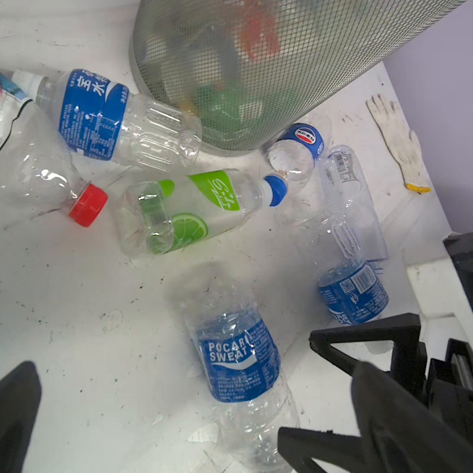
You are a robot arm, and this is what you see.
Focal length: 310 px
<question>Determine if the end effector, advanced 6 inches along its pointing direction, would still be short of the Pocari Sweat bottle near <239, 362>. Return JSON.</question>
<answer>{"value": false}</answer>
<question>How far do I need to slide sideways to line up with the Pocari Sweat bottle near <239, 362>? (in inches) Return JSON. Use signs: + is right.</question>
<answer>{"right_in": 1.3}</answer>
